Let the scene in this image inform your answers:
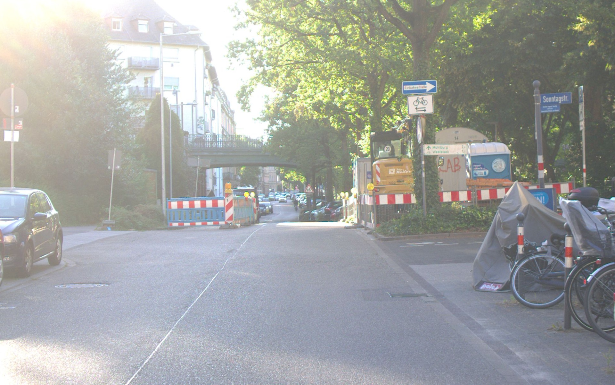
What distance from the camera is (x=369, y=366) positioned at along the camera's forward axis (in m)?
8.92

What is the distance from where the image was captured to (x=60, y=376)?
8.61 meters

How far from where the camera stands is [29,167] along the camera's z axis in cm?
4129

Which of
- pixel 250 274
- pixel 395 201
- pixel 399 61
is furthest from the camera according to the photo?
pixel 399 61

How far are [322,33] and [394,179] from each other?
10270 mm

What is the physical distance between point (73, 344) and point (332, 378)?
320 cm

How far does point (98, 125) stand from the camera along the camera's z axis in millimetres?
43943

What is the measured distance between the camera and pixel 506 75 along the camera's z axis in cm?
4160

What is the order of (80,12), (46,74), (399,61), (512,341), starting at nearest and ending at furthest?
(512,341) → (399,61) → (46,74) → (80,12)

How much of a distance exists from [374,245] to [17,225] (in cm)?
850

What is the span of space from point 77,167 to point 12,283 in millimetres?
29701

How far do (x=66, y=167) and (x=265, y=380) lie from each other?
3644 centimetres

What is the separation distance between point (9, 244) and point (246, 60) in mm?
25239

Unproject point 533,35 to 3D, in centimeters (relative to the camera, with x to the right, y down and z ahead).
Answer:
(857, -570, 4128)

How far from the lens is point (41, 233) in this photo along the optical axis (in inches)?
723

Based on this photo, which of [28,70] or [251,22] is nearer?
[251,22]

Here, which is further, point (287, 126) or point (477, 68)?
point (287, 126)

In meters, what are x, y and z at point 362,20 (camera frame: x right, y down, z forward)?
(2.13, -6.23, 40.99)

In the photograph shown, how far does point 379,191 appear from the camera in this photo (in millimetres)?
31491

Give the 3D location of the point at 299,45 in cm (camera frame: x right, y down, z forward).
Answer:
(-24, -554, 4274)

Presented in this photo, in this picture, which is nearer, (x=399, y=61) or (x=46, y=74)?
(x=399, y=61)

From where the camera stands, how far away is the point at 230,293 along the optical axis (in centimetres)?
1459

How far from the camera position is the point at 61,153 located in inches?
1646
